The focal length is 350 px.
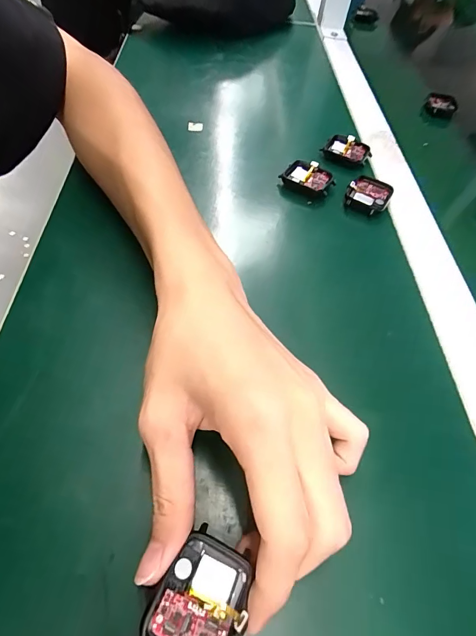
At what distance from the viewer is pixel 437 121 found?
17.46 inches

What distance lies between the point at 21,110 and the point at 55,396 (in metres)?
0.19

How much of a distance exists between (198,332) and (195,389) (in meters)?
0.03

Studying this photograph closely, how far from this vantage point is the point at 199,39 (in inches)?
20.07

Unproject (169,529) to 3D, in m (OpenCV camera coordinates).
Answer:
(-0.029, 0.090, 0.148)

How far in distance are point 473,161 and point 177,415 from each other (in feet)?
2.97

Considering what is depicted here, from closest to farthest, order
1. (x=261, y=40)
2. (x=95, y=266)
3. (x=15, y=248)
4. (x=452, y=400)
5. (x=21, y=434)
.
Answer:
(x=21, y=434) → (x=452, y=400) → (x=95, y=266) → (x=261, y=40) → (x=15, y=248)

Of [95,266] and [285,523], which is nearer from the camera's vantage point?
[285,523]

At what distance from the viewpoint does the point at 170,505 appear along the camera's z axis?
15.1 cm

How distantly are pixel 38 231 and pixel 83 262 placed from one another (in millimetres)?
1248

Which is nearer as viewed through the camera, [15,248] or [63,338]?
[63,338]

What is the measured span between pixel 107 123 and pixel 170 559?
0.27m

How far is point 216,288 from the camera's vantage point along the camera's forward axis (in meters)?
0.20

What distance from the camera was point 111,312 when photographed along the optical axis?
0.24 metres

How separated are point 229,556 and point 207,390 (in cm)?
7.6

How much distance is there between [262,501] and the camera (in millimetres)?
132

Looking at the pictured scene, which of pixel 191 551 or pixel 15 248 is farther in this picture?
pixel 15 248

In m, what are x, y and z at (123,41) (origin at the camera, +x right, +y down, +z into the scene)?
(-0.171, -0.413, 0.518)

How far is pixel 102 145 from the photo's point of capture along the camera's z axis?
0.25m

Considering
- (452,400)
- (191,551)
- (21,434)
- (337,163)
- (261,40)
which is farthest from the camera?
(261,40)

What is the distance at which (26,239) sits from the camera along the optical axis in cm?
127.1

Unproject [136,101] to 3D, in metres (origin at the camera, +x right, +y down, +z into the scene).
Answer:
(-0.082, -0.175, 0.279)

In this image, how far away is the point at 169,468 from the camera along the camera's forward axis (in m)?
0.16
